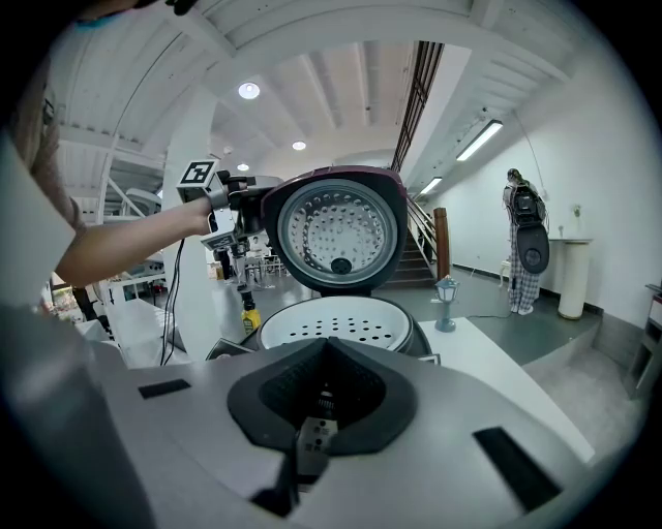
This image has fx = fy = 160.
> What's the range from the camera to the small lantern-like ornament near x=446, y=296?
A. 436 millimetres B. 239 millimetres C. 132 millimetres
A.
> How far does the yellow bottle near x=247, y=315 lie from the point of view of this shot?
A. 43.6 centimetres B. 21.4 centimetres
A.
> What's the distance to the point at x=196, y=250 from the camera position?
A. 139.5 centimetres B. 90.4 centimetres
B.
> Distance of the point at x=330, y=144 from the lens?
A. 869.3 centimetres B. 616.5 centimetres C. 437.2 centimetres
B.
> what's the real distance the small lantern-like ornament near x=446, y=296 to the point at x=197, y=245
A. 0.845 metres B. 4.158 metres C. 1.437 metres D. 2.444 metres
C.
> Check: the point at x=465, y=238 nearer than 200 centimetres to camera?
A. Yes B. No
B.
